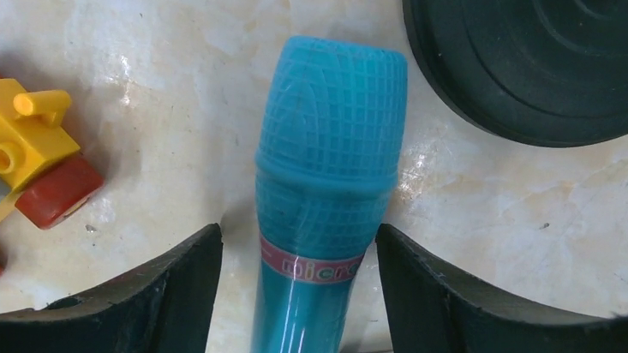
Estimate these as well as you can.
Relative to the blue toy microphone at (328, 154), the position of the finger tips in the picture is lower.
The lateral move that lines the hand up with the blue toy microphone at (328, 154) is 0.4 inches to the right.
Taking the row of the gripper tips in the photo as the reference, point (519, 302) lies below it.
